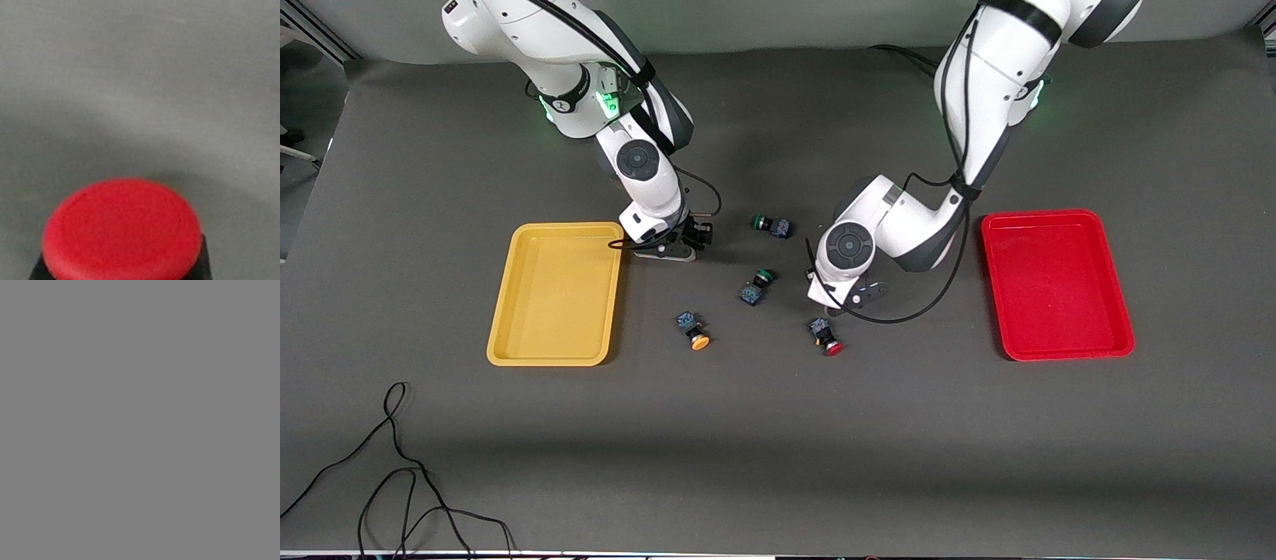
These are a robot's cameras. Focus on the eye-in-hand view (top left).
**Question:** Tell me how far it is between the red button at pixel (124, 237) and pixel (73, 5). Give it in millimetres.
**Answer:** 64 mm.

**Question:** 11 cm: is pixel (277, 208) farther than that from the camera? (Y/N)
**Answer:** Y.

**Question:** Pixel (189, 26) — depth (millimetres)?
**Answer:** 150 mm.

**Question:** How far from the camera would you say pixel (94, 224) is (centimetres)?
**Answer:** 14.2 cm.

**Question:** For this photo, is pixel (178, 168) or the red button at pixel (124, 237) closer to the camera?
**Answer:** The red button at pixel (124, 237).

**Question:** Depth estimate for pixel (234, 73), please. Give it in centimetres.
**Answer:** 15.5 cm.

